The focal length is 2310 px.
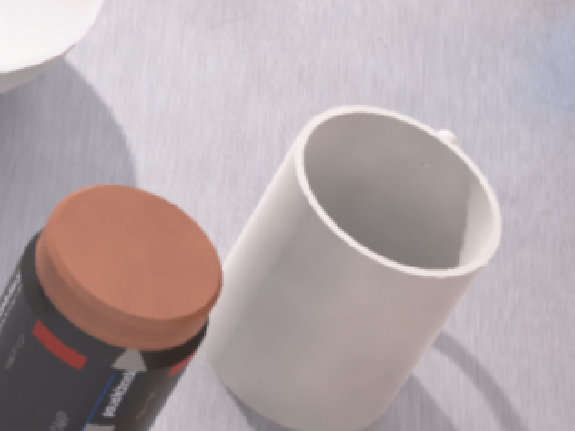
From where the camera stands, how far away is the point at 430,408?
2.886ft

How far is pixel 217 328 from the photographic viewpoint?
844mm

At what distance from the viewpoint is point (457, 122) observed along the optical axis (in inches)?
39.58

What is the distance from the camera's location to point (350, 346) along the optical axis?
0.812 metres

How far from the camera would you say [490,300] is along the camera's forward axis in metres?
0.935

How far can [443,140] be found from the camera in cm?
84.2

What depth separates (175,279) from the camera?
0.719m

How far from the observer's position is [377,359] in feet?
2.689
